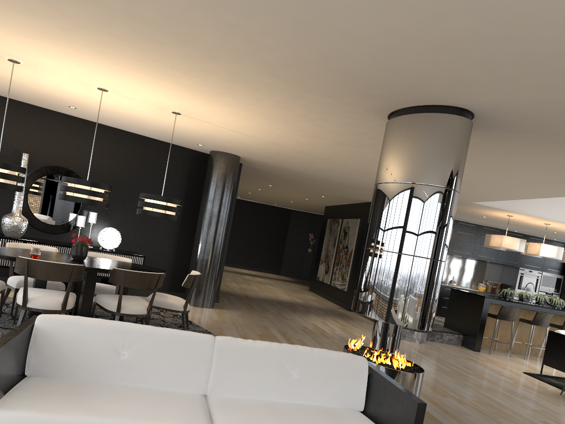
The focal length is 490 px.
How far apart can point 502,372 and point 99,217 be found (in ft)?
22.8

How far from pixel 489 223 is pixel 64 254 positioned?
9721 millimetres

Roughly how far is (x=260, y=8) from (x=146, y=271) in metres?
3.62

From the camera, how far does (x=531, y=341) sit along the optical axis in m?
10.0

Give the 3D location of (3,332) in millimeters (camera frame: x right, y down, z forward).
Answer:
(-2787, 1194, 4798)

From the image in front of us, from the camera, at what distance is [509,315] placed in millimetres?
9184

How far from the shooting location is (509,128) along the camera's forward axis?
4385 mm

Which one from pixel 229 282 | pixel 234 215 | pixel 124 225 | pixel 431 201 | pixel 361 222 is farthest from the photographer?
pixel 234 215

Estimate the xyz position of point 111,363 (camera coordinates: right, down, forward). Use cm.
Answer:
(-93, 82, 259)

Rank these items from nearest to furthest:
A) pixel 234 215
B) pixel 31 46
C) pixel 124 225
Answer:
pixel 31 46, pixel 124 225, pixel 234 215

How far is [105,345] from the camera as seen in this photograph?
102 inches

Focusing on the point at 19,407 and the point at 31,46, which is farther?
the point at 31,46

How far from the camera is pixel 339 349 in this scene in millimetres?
6991

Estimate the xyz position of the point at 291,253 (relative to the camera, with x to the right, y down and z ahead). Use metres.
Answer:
(0.38, 1.68, 19.93)

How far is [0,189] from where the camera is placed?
729 centimetres

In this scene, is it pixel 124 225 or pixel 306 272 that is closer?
pixel 124 225

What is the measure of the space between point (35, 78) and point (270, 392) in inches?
192

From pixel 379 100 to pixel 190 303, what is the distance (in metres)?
5.45

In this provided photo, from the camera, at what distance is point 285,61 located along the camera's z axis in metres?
3.80

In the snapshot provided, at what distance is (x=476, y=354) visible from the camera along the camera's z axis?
346 inches

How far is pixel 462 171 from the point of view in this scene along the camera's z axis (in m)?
4.13

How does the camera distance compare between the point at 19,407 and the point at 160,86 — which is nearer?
the point at 19,407

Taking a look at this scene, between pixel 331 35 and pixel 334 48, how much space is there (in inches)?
7.5
